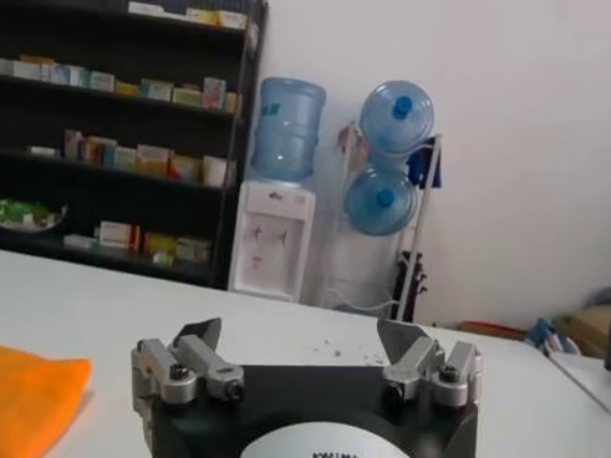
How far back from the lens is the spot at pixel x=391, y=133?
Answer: 1.50 meters
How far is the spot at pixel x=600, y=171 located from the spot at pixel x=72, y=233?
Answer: 2.50 meters
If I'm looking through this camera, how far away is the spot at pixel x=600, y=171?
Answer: 1.92 meters
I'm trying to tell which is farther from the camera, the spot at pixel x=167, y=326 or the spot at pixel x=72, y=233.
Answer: The spot at pixel x=72, y=233
